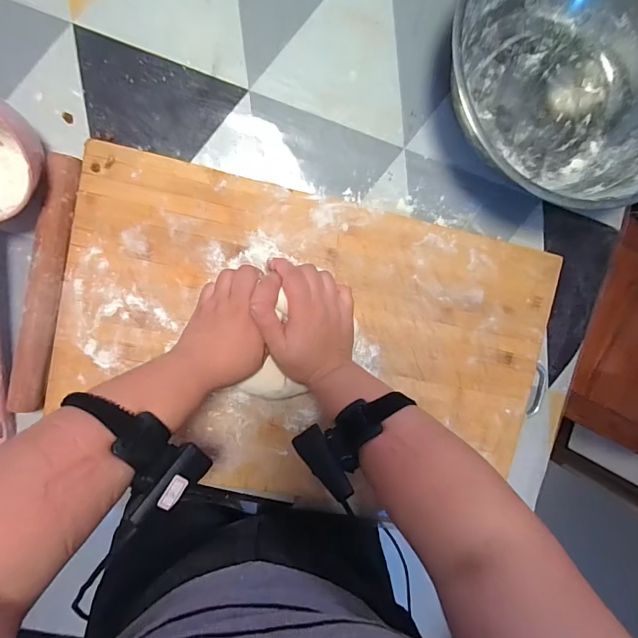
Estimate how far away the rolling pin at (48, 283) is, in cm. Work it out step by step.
Edges: (65, 155), (22, 412)
Actual size ≈ 26.7 cm
Size in the image = √((65 - 22)² + (412 - 155)²) = 261 px
Focal length ≈ 400 px
Depth = focal length × actual size / size in the image = 400 × 26.7 / 261 = 40.9 cm
